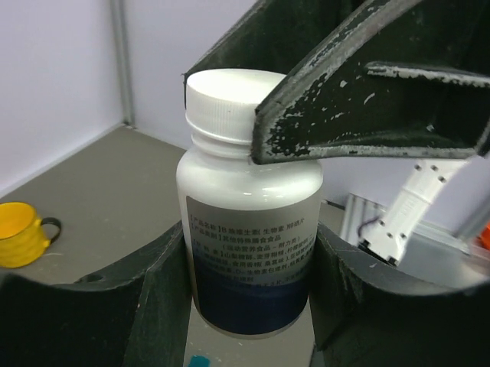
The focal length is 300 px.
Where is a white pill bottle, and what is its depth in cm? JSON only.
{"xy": [249, 213], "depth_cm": 8.8}
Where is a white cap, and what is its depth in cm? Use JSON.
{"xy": [223, 99], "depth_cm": 7.8}
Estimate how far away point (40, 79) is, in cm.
66.3
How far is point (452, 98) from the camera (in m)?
0.097
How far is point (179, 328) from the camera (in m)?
0.106
